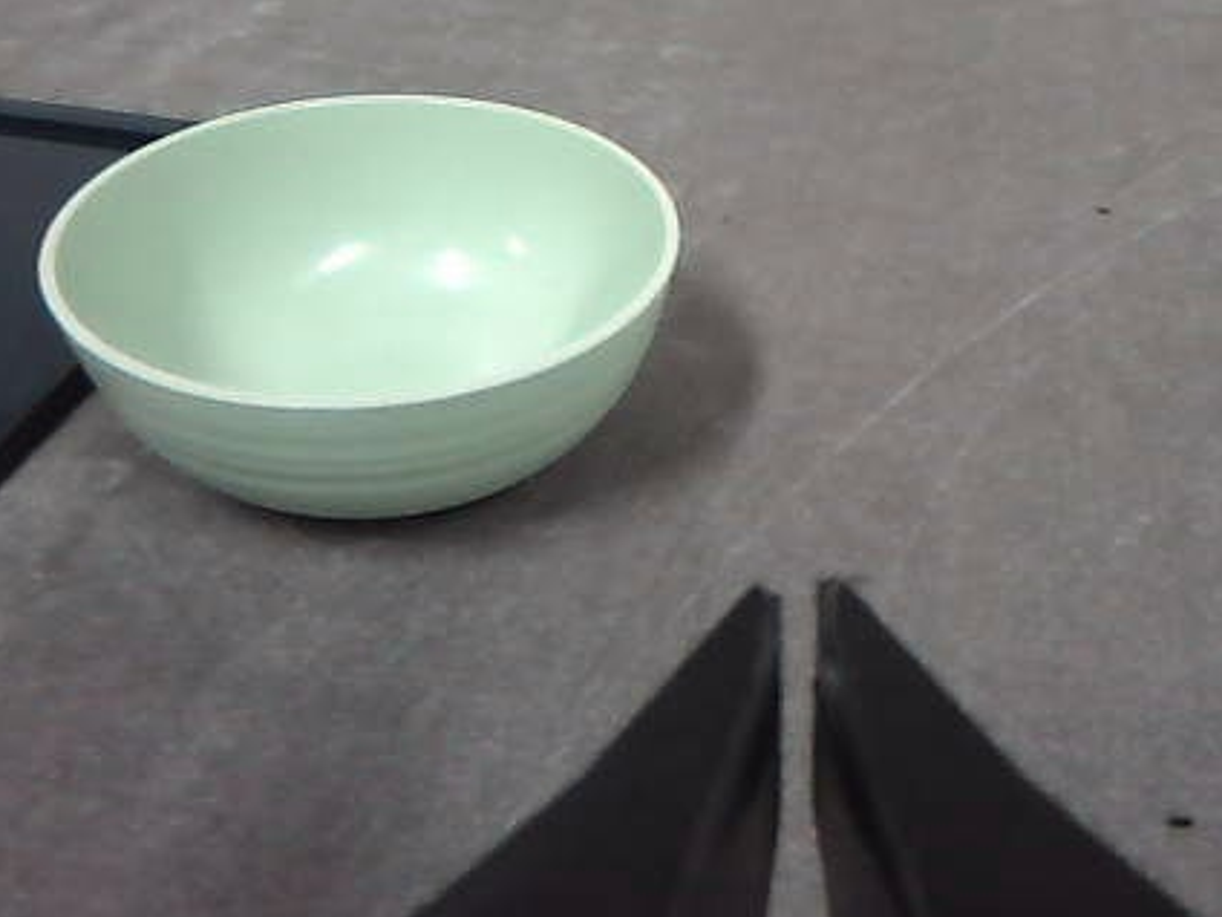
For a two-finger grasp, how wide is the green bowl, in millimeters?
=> 121
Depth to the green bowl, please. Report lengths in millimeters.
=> 358
